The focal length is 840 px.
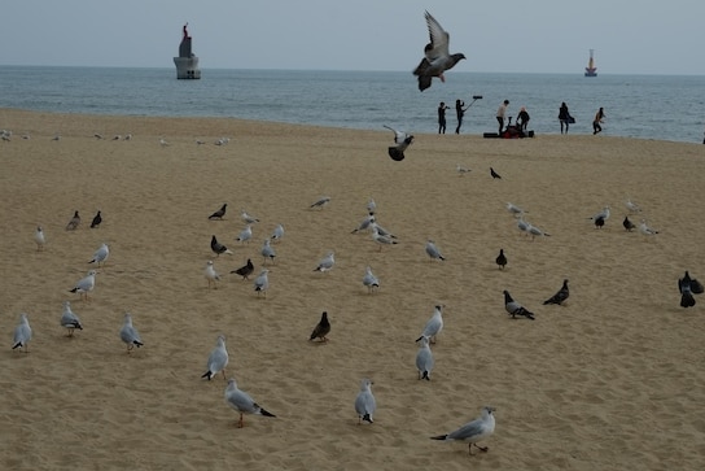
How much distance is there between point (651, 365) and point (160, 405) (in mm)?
5762

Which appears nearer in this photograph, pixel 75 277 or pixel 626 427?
pixel 626 427

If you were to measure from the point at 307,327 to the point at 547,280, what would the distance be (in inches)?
187

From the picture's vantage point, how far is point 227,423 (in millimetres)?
8170

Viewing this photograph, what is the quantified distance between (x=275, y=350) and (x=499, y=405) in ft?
9.67

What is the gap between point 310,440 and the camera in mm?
7801

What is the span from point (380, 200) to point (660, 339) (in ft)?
36.0

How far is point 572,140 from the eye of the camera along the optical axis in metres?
38.2

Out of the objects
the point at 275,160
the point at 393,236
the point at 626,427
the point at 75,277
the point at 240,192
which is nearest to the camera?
the point at 626,427

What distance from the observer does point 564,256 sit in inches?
622

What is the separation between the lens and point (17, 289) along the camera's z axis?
1269 centimetres

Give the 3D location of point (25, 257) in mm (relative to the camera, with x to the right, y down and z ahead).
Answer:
(-5747, 387, 14727)

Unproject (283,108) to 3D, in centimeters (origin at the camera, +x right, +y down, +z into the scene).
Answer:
(-657, -1203, 7952)

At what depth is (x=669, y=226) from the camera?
741 inches

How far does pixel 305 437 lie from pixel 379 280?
6.19 meters

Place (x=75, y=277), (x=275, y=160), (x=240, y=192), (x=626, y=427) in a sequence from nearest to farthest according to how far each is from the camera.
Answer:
(x=626, y=427), (x=75, y=277), (x=240, y=192), (x=275, y=160)

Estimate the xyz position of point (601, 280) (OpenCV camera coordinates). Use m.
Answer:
(4.17, 0.76, 14.11)

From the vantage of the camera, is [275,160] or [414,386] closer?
[414,386]

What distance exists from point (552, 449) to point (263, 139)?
1190 inches

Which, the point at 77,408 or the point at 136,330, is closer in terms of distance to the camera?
the point at 77,408

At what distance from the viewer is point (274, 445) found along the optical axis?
7.68 metres

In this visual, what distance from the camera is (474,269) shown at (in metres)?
14.8

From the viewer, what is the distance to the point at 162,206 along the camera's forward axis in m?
19.7
